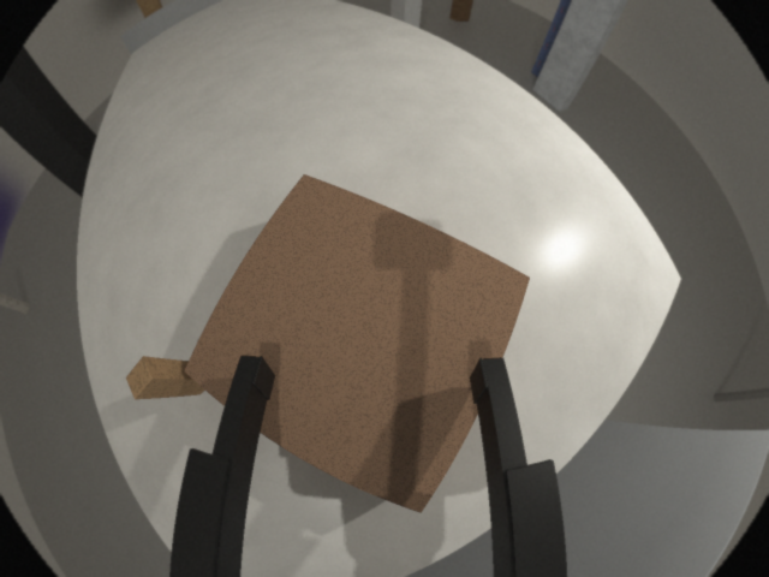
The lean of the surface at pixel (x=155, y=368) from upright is 1 deg.
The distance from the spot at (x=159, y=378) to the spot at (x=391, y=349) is 13.3 centimetres.
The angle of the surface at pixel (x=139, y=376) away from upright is 90 deg.
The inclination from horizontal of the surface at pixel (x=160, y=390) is 90 deg.
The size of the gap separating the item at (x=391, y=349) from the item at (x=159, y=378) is 0.5 centimetres.
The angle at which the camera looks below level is 74 deg.
